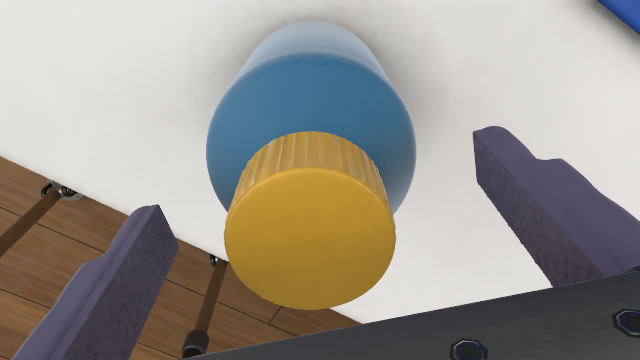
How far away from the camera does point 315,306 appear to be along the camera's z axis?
0.124 meters

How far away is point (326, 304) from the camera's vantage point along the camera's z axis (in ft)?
0.406

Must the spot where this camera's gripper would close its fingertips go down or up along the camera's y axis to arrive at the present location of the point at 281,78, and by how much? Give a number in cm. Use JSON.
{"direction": "up", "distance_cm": 3.7}

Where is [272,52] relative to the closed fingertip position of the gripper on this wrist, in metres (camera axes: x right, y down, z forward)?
(-0.017, -0.052, 0.008)

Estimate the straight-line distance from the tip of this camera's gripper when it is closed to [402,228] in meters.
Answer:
0.152

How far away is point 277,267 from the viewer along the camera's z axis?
11.7 centimetres

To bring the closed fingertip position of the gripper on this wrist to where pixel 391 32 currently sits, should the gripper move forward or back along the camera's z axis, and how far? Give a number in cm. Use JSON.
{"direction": "forward", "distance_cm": 8.1}

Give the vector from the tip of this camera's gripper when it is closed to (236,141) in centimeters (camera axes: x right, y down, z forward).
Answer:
(-2.6, -1.7, -1.3)

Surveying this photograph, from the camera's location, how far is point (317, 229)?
11.2 cm

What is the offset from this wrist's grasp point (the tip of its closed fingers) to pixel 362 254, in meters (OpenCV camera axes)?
(0.013, 0.016, -0.037)

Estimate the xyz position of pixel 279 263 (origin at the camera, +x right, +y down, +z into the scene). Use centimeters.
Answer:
(-1.1, 2.3, 11.7)

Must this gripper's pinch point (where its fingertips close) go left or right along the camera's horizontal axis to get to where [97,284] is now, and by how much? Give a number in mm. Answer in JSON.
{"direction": "left", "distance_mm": 59}

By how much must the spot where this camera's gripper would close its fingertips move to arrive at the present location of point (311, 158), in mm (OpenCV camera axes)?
(-1, -10, -42)

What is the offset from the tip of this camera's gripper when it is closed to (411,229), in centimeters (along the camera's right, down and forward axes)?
(6.3, 2.9, 13.9)

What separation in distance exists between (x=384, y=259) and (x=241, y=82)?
76 millimetres

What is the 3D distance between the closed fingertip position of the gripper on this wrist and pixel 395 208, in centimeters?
3.1

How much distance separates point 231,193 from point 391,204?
0.183 feet

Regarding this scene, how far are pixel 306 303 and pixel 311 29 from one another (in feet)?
0.418

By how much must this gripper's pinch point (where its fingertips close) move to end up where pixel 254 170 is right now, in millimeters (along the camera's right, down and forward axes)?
(-17, -7, -35)

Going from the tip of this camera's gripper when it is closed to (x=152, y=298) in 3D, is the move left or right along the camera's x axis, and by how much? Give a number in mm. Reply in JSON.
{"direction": "left", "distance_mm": 51}
